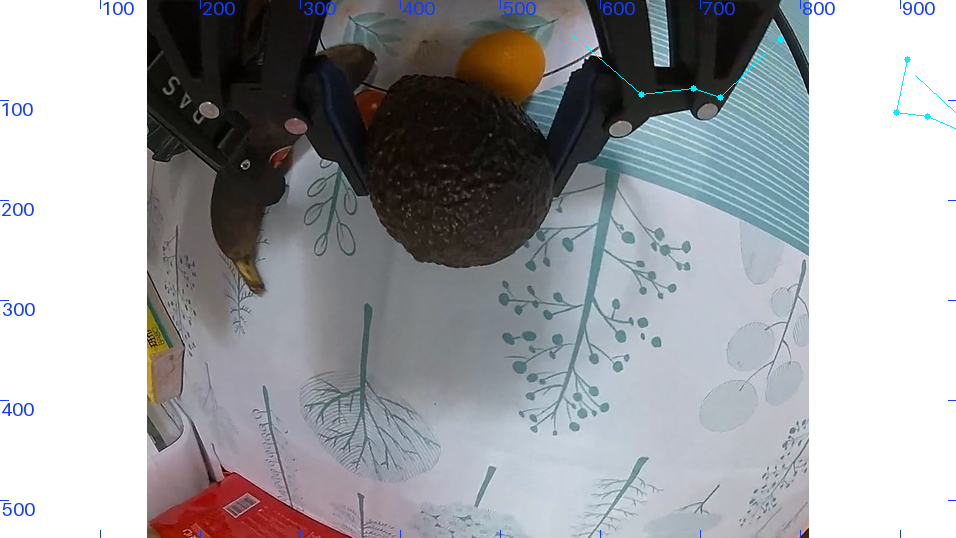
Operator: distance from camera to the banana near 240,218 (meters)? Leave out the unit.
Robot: 0.142
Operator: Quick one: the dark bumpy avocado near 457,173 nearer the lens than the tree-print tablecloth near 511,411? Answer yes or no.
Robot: yes
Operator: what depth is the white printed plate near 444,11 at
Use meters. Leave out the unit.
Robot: 0.121
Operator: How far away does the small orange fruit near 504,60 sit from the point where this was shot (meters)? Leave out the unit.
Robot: 0.095
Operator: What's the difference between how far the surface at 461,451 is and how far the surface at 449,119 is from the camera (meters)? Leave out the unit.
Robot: 0.076
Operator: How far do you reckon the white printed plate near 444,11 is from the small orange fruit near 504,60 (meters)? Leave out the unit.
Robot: 0.066
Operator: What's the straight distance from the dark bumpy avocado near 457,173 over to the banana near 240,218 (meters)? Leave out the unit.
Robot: 0.146
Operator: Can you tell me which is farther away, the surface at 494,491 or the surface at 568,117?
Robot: surface at 494,491
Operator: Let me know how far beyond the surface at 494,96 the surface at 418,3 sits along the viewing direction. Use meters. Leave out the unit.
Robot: 0.036
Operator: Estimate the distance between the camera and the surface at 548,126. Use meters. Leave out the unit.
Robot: 0.122
